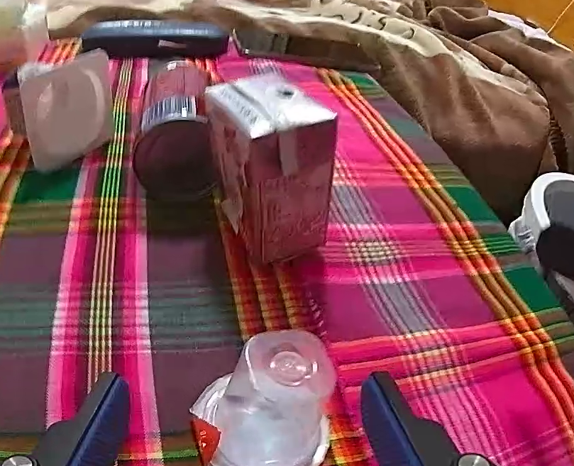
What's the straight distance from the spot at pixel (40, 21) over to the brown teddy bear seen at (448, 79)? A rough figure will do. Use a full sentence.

I'd need a view that shows the brown teddy bear, and this one doesn't.

